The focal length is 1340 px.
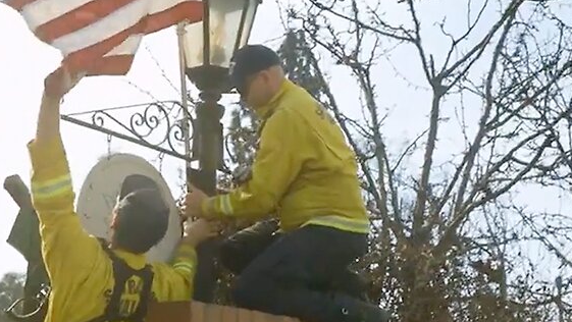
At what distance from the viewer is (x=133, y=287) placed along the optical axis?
5.09 meters

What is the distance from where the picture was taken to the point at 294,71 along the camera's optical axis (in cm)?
1364

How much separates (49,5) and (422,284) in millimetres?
4006

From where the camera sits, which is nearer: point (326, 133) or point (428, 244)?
point (326, 133)

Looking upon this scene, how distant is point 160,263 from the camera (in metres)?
5.39

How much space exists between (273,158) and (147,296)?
30.3 inches

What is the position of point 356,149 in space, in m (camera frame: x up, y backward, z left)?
(0.11, -13.13, -0.68)

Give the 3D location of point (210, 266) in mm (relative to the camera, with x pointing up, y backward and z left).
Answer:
(-461, -5843, 329)

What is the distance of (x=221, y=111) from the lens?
273 inches

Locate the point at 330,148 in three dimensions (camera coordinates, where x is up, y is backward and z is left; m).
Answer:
(0.05, -5.55, -0.18)

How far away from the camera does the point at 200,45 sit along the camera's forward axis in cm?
720

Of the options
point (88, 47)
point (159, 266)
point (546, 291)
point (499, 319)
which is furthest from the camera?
point (546, 291)

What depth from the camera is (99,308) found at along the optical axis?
16.4 feet

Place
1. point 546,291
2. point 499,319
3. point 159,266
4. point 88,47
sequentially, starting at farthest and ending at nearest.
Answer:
point 546,291
point 499,319
point 88,47
point 159,266

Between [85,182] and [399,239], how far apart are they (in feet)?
15.6

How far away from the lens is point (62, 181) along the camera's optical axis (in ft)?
15.9

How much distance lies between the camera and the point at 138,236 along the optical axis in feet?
16.6

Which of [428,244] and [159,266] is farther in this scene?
[428,244]

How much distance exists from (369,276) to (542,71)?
186 inches

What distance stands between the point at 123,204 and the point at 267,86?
2.94 feet

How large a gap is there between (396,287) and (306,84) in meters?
3.99

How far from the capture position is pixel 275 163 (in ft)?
17.8

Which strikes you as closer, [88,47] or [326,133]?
[326,133]
